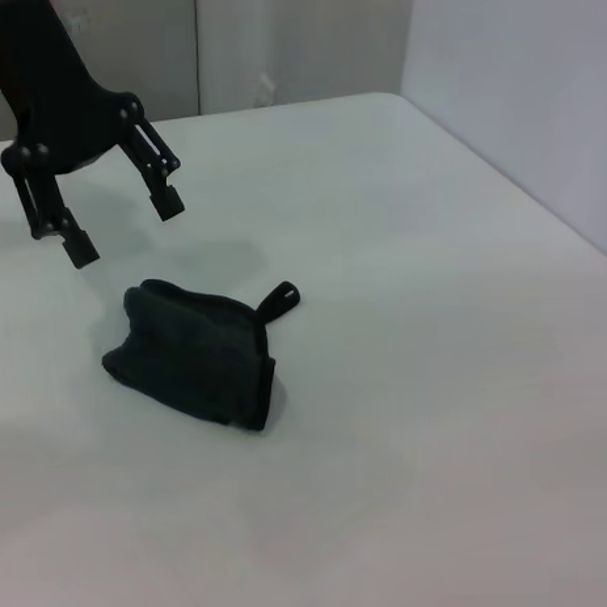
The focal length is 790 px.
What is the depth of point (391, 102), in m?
0.823
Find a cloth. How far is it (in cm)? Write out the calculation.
Position in the image: (195, 352)
Edges: (130, 319), (271, 358)
Size in the image = √((271 - 130)² + (358 - 319)²) = 146 px
Actual size ≈ 9.3 cm
Distance from the camera = focal length × actual size / size in the image = 790 × 9.3 / 146 = 50.3 cm
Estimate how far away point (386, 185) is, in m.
0.689
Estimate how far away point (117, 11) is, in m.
1.510
